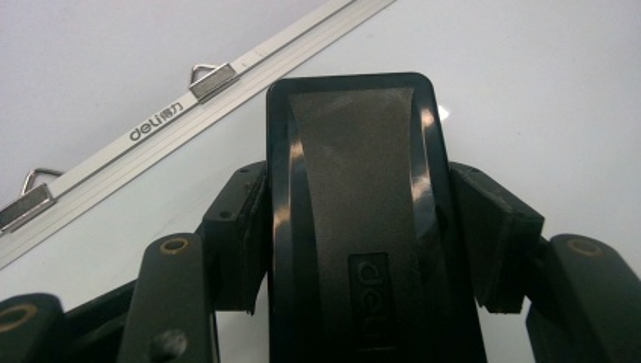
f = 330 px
Question: How far does the black whiteboard eraser located at [356, 204] lie from the point of view of this shot? No need to be exact.
Answer: Maybe 8 cm.

Question: How far does the spot at pixel [120, 280] lie from the point of view of this shot? No need to be exact.
Answer: Maybe 11 cm.

Question: How far does the spot at pixel [124, 139] lie from the point of view of this shot? No need to be exact.
Answer: Maybe 12 cm.

